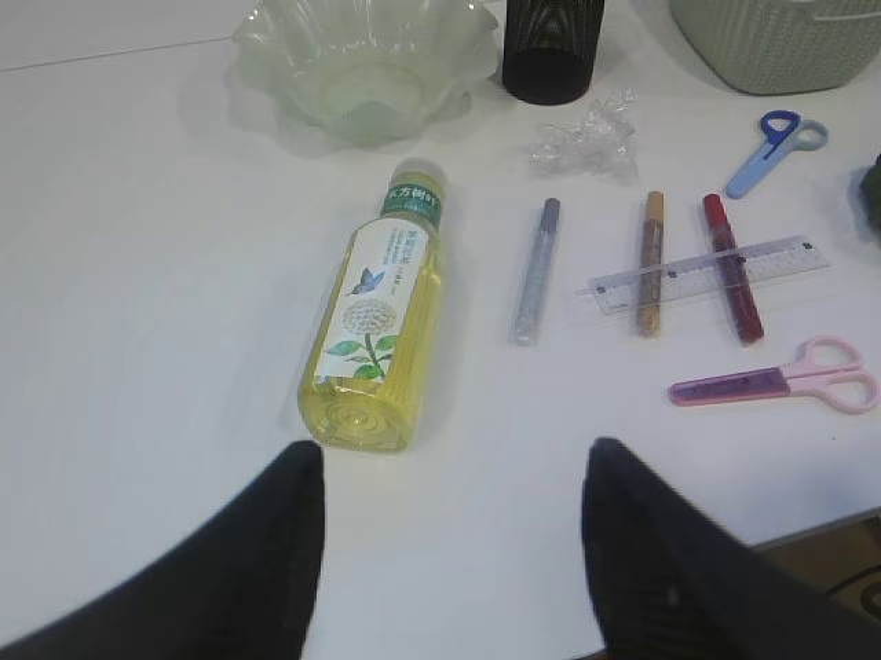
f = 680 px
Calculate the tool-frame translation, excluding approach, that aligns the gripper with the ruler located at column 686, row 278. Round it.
Move the gripper 16 cm right and 7 cm down.
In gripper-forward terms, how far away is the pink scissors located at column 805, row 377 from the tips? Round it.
Roughly 27 cm.
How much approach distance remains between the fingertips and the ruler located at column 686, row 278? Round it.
33 cm ahead.
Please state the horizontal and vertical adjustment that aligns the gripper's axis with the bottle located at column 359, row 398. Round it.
Shift 4 cm left and 9 cm down.
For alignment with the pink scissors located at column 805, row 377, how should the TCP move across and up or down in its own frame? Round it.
It's 22 cm right and 11 cm down.
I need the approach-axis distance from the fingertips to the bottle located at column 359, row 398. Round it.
That'd be 21 cm.
